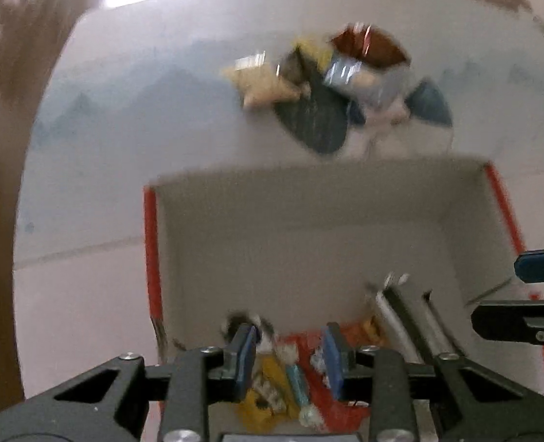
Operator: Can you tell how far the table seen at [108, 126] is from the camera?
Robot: 15.8 inches.
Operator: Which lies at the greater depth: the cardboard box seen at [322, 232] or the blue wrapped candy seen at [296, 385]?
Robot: The cardboard box.
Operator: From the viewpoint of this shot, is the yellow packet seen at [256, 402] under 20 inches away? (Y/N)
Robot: Y.
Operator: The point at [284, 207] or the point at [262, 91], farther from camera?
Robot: The point at [262, 91].
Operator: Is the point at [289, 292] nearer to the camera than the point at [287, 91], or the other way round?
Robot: The point at [289, 292].
